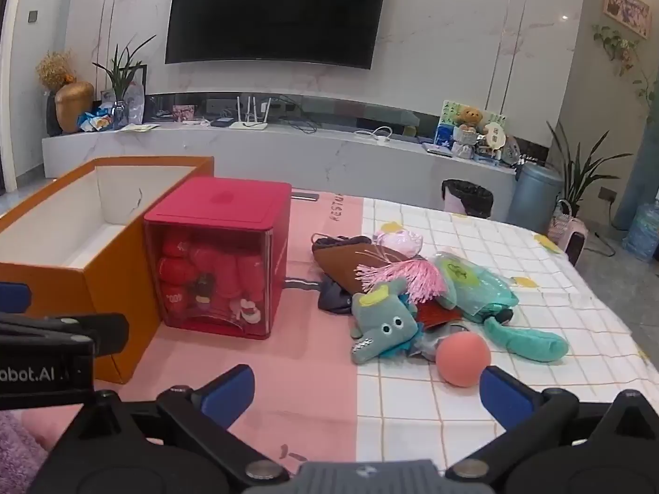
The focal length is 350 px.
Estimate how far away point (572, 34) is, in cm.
143.3
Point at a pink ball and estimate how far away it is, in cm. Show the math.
Location: (463, 354)
Edge pixels: (435, 359), (490, 359)
Apparent size = 490 - 435 = 55 px
True size: about 5.1 cm
Depth = focal length * true size / apparent size = 350 * 5.1 / 55 = 32.5 cm
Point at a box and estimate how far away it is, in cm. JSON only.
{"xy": [218, 234], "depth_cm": 27.2}
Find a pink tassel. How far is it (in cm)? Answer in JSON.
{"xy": [424, 278], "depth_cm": 38.2}
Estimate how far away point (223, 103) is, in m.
1.712
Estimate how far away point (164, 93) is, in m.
1.647
